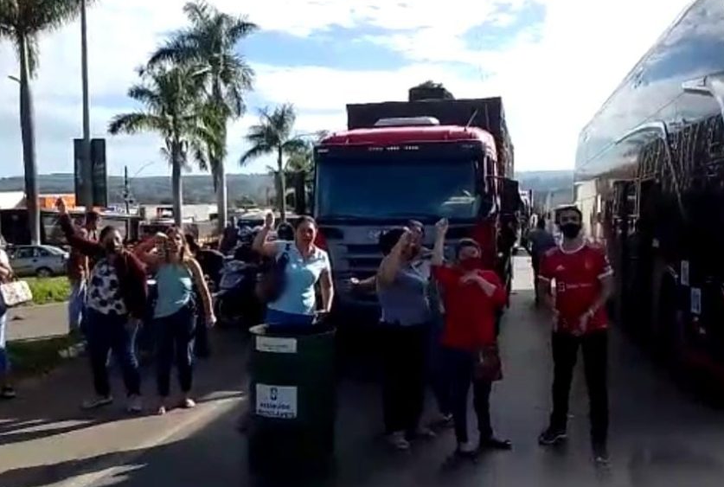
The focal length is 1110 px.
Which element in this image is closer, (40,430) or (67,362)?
(40,430)

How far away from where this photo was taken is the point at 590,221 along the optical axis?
2178 cm

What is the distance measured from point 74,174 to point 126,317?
19.1 metres

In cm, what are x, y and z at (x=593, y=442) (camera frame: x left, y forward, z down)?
(-179, 856, 153)

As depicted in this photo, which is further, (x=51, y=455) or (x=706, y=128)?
(x=706, y=128)

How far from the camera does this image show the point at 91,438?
30.2ft

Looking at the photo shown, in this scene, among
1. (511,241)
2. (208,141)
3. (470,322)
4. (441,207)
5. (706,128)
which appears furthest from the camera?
(208,141)

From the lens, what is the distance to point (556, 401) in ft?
28.9

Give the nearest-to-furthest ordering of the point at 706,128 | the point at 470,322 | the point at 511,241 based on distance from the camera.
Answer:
the point at 470,322 < the point at 706,128 < the point at 511,241

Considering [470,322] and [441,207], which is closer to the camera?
[470,322]

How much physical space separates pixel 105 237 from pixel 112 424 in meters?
1.70

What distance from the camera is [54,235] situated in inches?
2138

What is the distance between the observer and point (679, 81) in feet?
41.4

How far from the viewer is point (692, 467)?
803 centimetres

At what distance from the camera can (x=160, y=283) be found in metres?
10.0

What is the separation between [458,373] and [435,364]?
2.67 feet

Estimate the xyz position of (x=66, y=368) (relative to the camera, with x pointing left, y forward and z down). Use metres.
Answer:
(3.50, 13.19, 1.49)

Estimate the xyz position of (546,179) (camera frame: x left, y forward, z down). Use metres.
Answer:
(-9.26, 55.88, -3.22)

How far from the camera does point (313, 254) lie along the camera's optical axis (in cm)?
962

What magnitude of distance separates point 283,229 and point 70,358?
3280 mm

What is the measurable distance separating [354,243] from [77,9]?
2215 cm

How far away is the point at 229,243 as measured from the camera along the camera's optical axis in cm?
2240

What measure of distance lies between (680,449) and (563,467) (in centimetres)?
120
